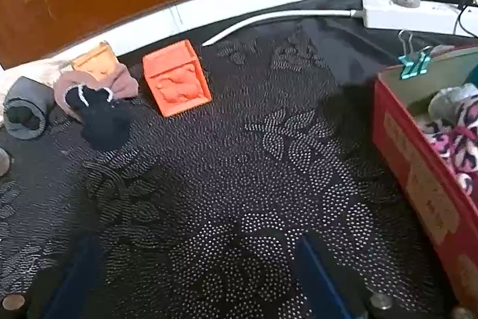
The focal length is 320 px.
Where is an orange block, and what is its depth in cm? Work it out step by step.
Location: (172, 71)
Opposite edges: (150, 88), (201, 68)
Apparent size = √((201 - 150)² + (88 - 68)²) = 55 px
Actual size ≈ 5.3 cm
Depth = focal length · actual size / apparent size = 320 · 5.3 / 55 = 30.8 cm
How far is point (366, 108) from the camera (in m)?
0.242
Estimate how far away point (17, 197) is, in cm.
30.4
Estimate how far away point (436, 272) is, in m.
0.131
